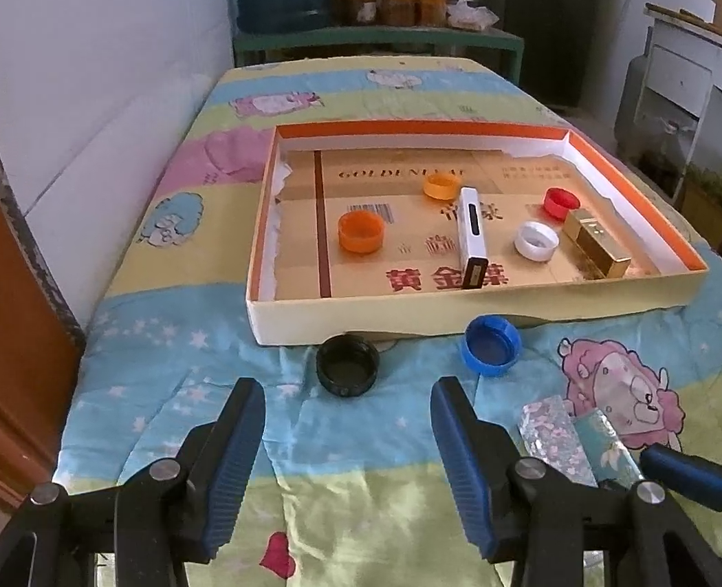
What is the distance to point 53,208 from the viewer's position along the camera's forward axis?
0.203m

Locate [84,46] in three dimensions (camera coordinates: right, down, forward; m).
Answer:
(-0.202, -0.179, 0.221)

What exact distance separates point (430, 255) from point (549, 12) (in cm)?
220.0

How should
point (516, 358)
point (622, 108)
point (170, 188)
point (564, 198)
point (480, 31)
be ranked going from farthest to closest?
point (622, 108)
point (480, 31)
point (170, 188)
point (564, 198)
point (516, 358)

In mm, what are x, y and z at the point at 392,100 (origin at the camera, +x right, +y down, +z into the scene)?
(42, -250, 510)

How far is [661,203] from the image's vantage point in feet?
1.148

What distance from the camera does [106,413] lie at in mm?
182

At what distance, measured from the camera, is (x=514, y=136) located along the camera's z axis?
38.3cm

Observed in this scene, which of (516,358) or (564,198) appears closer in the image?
(516,358)

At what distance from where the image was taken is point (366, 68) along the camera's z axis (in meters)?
0.650

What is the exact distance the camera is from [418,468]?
0.170 meters

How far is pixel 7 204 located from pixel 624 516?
0.269m

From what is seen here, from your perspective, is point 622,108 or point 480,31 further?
point 622,108

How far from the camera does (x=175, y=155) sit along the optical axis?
15.86 inches

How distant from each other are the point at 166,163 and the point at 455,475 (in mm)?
435

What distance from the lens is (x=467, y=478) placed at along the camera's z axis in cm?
8.4

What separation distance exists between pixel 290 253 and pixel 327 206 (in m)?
0.058

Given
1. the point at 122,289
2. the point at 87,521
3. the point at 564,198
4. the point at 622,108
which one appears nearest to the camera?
the point at 87,521

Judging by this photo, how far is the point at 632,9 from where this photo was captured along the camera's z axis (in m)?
1.492

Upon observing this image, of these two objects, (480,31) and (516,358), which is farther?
(480,31)

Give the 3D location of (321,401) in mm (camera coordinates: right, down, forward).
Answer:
(-18, 51, 194)

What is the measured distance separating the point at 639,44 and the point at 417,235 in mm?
2269

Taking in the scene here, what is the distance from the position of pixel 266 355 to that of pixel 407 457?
0.288 feet
